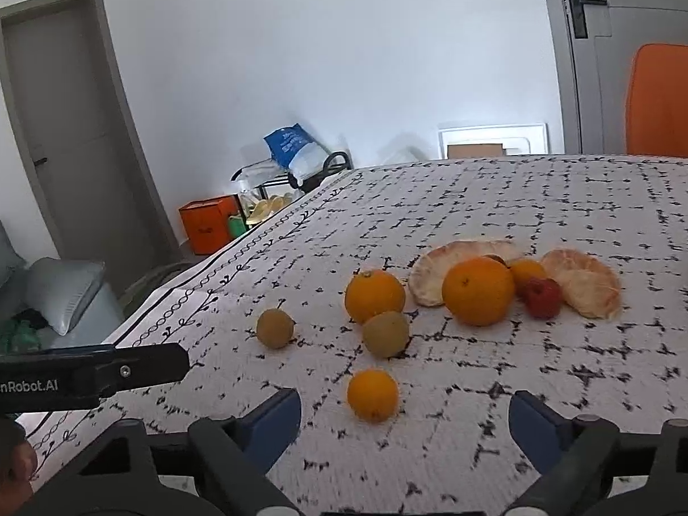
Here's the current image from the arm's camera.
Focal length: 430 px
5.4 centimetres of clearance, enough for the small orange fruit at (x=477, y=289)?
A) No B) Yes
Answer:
B
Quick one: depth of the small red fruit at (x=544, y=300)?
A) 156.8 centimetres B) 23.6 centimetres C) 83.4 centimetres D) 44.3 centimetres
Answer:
B
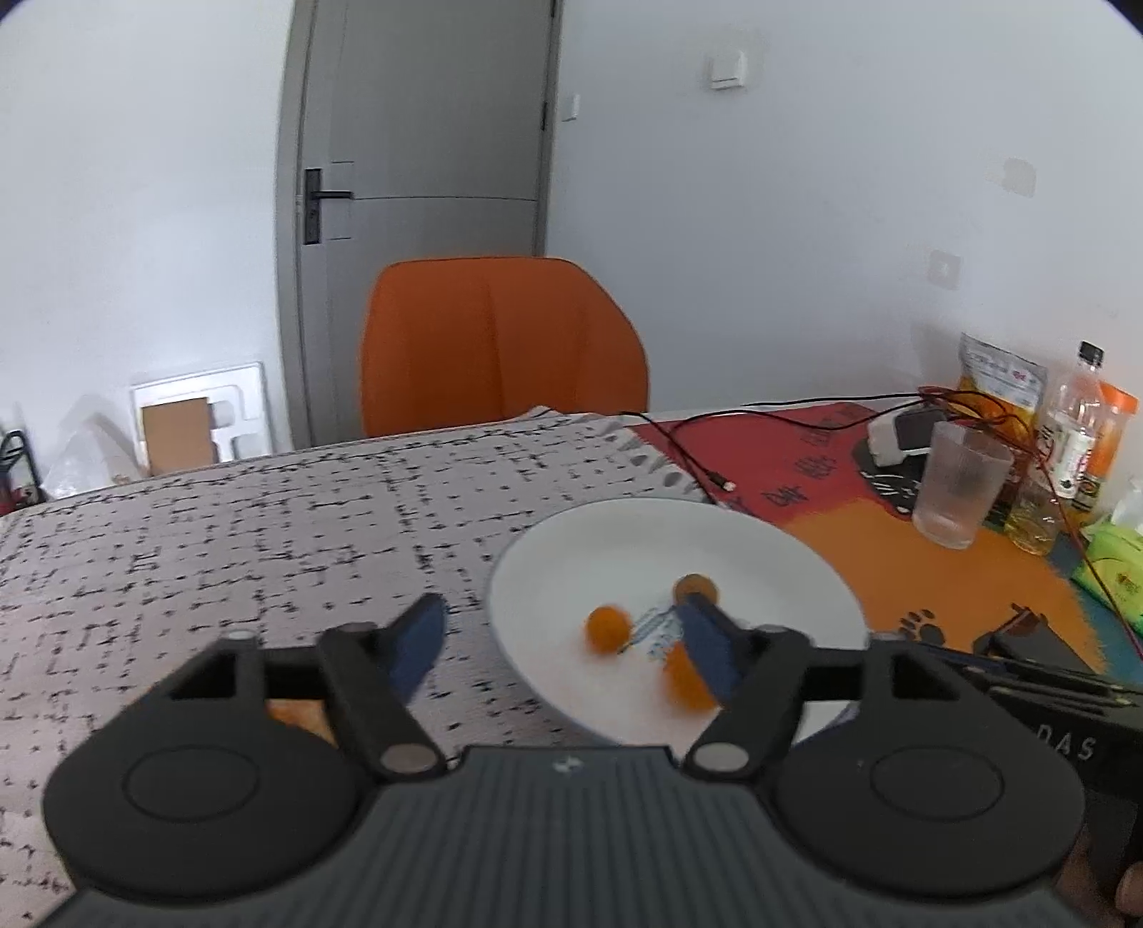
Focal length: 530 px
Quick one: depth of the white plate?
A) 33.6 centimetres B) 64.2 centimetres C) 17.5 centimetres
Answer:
A
